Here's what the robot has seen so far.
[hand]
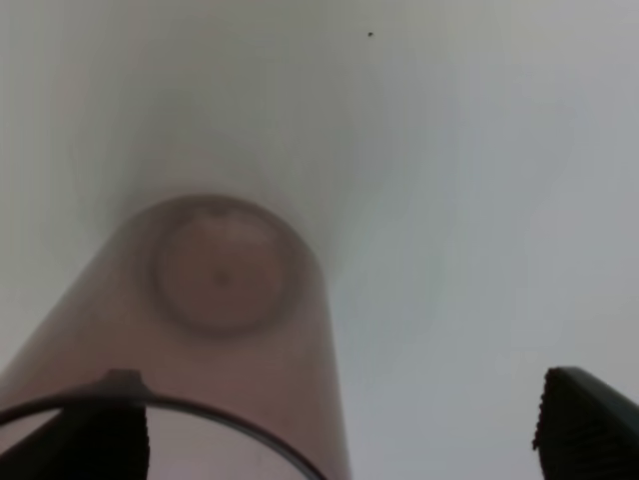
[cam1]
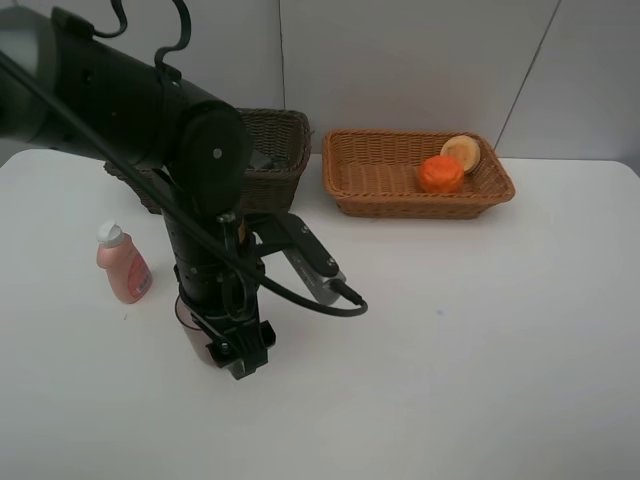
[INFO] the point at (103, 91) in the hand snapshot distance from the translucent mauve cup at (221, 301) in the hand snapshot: 0.069 m
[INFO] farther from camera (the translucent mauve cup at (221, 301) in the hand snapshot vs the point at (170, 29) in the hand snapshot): the translucent mauve cup at (221, 301) in the hand snapshot
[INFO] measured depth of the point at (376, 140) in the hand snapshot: 0.171 m
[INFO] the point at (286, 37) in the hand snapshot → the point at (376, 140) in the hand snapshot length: 0.037 m
